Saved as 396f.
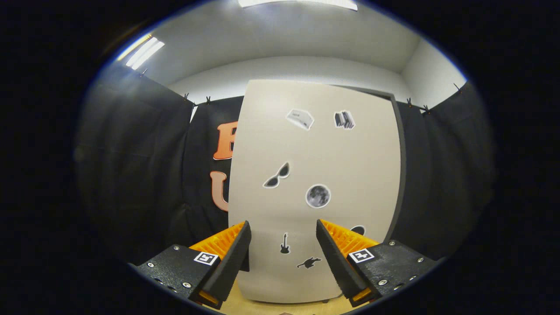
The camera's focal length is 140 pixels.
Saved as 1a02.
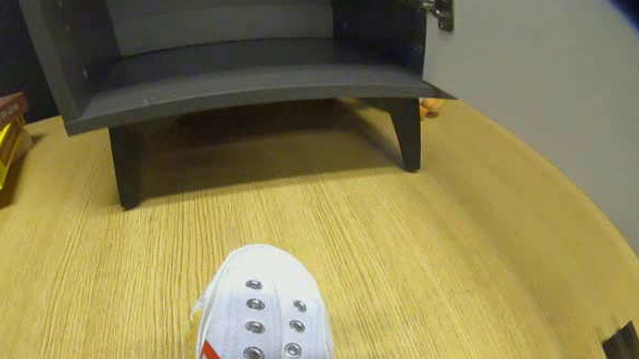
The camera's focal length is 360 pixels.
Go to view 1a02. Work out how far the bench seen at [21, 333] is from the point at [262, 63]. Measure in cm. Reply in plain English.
39cm or so.
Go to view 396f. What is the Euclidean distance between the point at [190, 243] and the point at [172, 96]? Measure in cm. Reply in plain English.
Around 131cm.
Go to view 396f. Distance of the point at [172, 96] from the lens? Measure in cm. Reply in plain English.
Roughly 72cm.
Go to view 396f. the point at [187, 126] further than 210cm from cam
No.
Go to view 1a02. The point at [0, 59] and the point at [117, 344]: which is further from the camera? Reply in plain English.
It's the point at [0, 59].
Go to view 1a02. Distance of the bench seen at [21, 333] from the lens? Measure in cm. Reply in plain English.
It's roughly 18cm from the lens.
